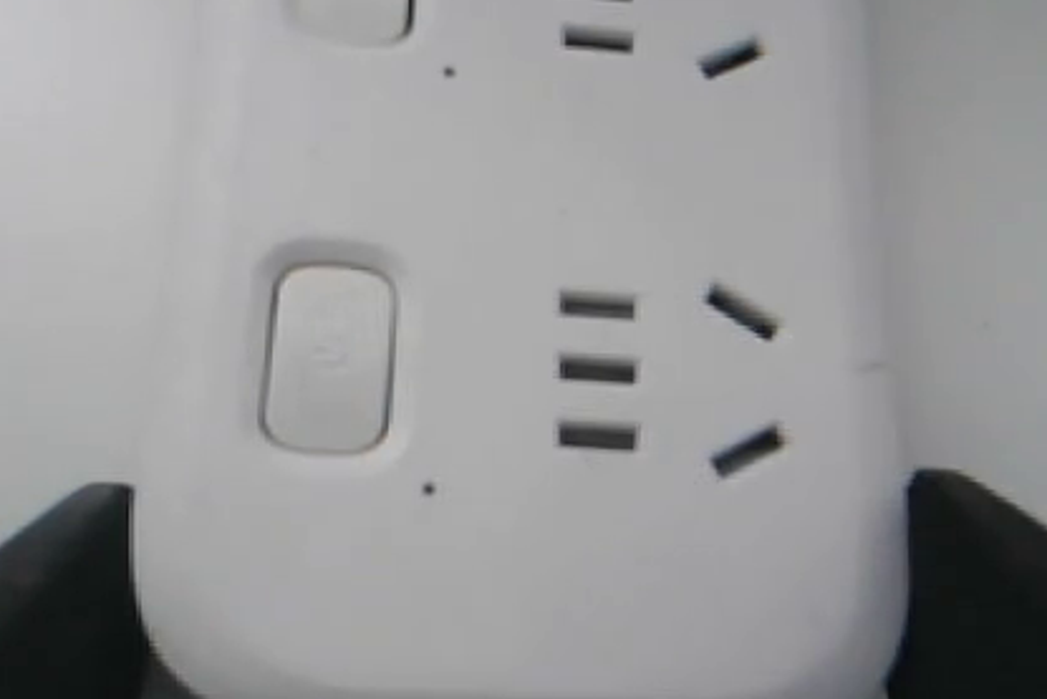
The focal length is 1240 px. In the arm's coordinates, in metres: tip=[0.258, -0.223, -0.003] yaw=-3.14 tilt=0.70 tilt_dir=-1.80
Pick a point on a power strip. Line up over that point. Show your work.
Power strip: pixel (526, 458)
Going straight down, the gripper lands at: (525, 617)
Error right in the picture ≈ -0.002 m
Error up in the picture ≈ 0.014 m
Picture right, in the arm's axes = (cos(yaw), sin(yaw)) = (cos(-3.14), sin(-3.14)) = (-1.000, -0.002)
Picture up, in the arm's axes = (-sin(yaw), cos(yaw)) = (0.002, -1.000)
Move = error right × picture right + error up × picture up = -0.002 × (-1.000, -0.002) + 0.014 × (0.002, -1.000) = (0.002, -0.014) m
Goal = tip + move = (0.258, -0.223) + (0.002, -0.014) = (0.260, -0.237) m
Length of the move = √(0.002² + (-0.014)²) = 0.014 m
Lined up before the move (within 0.02 m)? 0.014 < 0.02, so yes
